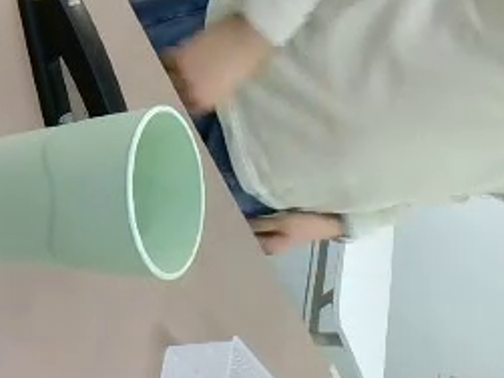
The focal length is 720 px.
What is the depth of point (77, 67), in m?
0.490
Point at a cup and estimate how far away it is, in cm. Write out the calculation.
Pixel: (57, 196)
Endpoints: (48, 265), (61, 125)
Size in pixels = √((61 − 48)² + (265 − 125)²) = 141 px
Physical size ≈ 7.2 cm
Distance from the camera = focal length × physical size ÷ size in pixels = 720 × 7.2 ÷ 141 = 36.8 cm
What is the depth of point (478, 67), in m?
0.806
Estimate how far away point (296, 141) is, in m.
0.915
